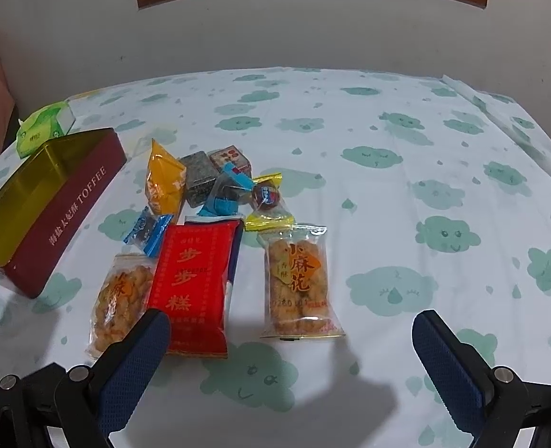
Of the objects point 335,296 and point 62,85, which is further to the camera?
point 62,85

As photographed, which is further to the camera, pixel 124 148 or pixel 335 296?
pixel 124 148

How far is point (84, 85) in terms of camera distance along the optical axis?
1.376 m

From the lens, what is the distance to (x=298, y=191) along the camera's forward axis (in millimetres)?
286

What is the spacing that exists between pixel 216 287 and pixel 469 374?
0.155 meters

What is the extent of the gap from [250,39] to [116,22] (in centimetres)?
75.8

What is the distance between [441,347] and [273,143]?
31.5cm

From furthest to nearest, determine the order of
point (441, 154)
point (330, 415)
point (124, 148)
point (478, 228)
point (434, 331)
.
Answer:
point (124, 148)
point (441, 154)
point (478, 228)
point (330, 415)
point (434, 331)

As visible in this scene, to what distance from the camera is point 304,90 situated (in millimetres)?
469

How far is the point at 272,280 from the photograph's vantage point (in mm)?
198

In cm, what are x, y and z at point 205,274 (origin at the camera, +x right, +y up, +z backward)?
(-4.7, -3.4, -19.2)

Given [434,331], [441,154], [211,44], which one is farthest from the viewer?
[211,44]

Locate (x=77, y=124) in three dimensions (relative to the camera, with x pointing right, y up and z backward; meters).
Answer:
(-0.437, 0.217, -0.511)

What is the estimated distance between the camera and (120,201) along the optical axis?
11.95 inches

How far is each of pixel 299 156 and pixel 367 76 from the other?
34.0cm

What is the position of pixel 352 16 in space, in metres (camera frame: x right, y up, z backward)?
(0.292, 0.824, -0.922)

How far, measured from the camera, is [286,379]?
16.5 centimetres

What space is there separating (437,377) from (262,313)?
0.140 meters

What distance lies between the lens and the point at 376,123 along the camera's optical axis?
37.6 centimetres

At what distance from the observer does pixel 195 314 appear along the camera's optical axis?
171 mm

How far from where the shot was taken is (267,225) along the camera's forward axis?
9.91 inches

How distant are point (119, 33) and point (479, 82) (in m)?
1.753
